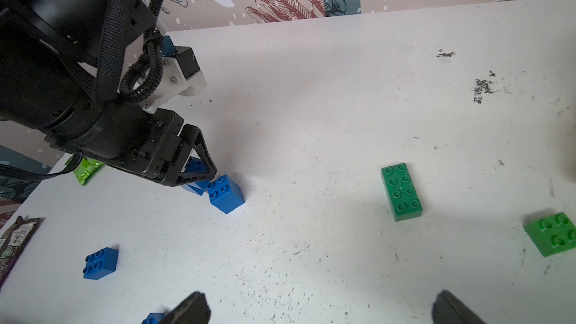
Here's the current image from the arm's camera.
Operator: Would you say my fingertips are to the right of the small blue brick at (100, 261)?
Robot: yes
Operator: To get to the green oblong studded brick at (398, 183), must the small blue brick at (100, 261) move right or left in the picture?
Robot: right
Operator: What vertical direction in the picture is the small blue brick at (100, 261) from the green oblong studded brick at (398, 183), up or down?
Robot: down
